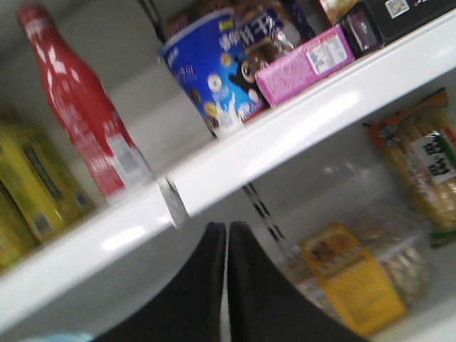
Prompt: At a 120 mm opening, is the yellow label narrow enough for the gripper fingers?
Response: yes

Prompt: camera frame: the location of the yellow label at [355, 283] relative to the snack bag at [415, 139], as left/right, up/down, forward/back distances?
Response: left by 132 mm / down by 175 mm / back by 114 mm

